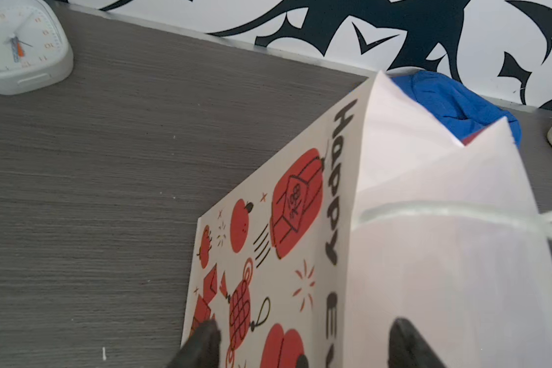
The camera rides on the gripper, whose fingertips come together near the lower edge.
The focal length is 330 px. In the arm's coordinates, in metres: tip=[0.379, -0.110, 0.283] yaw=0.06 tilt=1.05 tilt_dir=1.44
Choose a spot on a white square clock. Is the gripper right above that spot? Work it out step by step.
White square clock: pixel (10, 43)
Where the gripper would land: (209, 364)
Error right in the image ≈ -0.246 m
Error up in the image ≈ 0.272 m
Image right, in the arm's axes = (cos(yaw), sin(yaw)) = (cos(0.06), sin(0.06)) = (0.998, 0.060)
Image up, in the arm's axes = (-sin(yaw), cos(yaw)) = (-0.060, 0.998)
Move = error right · image right + error up · image up = -0.246 · (0.998, 0.060) + 0.272 · (-0.060, 0.998) = (-0.262, 0.257) m
Target = tip + move = (0.379, -0.110) + (-0.262, 0.257) = (0.117, 0.147) m
Distance to move = √((-0.262)² + 0.257²) = 0.367 m
Lined up (within 0.02 m)? 0.367 ≥ 0.02, so no
